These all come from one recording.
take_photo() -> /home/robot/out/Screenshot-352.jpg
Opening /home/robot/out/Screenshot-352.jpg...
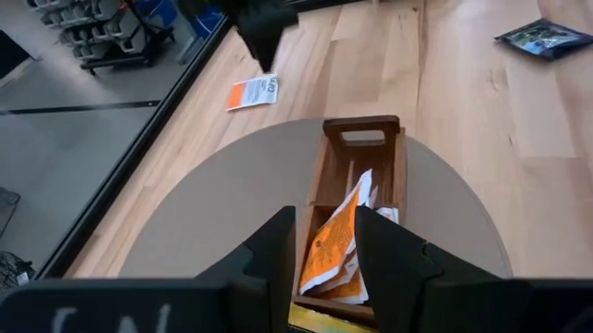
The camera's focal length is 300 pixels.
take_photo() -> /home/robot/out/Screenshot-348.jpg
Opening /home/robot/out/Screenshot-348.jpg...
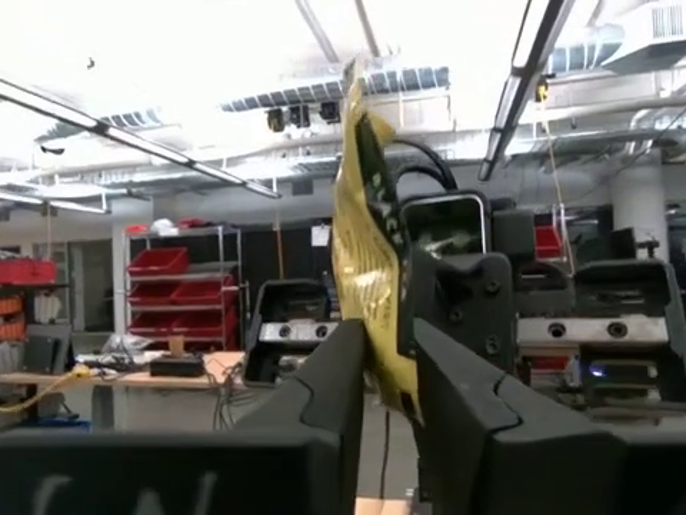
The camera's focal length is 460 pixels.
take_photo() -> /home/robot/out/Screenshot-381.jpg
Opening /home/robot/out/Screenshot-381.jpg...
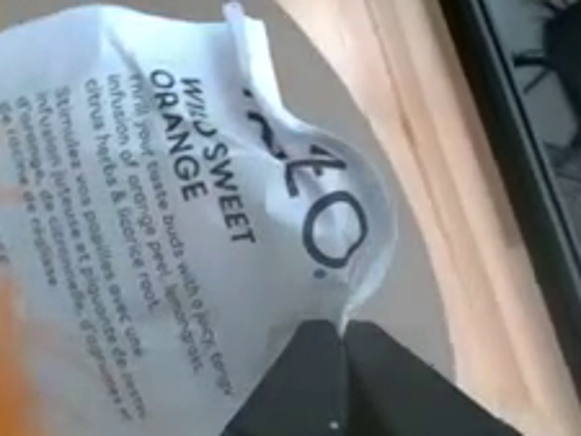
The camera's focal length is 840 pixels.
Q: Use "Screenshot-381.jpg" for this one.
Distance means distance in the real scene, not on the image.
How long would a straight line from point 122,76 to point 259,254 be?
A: Around 0.03m, point to point.
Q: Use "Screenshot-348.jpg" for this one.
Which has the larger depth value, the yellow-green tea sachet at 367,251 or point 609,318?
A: Point 609,318, by depth.
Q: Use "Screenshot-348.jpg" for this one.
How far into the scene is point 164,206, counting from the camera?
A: I'd estimate 5.21m.
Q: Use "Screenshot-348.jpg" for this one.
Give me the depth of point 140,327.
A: Its depth is about 4.96m.
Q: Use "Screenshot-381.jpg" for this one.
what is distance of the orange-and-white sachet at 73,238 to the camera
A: Maybe 0.11m.
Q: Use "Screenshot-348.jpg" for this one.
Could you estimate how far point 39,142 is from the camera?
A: 4.30m, roughly.
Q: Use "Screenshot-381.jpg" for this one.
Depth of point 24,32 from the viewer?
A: Approximately 0.10m.
